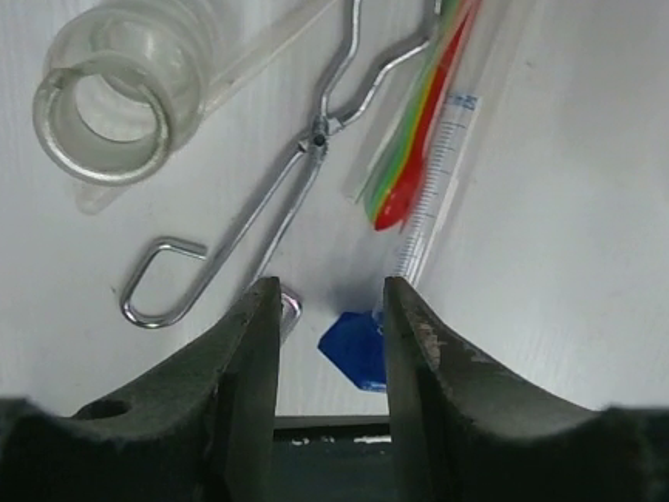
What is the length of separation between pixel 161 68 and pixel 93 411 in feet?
0.431

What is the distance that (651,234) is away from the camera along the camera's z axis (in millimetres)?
285

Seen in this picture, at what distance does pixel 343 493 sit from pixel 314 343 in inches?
4.23

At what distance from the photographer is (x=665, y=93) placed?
247mm

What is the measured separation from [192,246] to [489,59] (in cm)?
14.4

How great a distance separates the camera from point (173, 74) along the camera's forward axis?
0.185m

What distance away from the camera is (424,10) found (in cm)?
21.8

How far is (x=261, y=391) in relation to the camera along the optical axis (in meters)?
0.107

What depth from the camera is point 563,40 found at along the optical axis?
0.230m

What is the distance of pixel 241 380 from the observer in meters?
0.087

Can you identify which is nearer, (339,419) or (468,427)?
(468,427)

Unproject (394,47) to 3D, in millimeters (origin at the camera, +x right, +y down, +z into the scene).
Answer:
(23, -77, 224)

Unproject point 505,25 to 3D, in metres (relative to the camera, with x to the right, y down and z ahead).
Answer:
(0.066, -0.086, 0.224)

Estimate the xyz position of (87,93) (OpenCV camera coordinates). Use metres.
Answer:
(-0.092, -0.059, 0.220)

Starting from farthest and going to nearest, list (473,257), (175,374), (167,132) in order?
(473,257) > (167,132) > (175,374)

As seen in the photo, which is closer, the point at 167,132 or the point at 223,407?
the point at 223,407

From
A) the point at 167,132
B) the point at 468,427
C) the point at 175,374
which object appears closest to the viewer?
the point at 468,427

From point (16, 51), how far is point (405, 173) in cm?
15.3

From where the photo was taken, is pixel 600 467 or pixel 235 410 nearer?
pixel 600 467

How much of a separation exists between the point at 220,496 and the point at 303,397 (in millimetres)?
247

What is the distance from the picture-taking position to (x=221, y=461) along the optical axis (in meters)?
0.071

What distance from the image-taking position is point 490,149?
0.825 feet

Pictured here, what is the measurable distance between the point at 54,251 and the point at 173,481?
0.228 meters
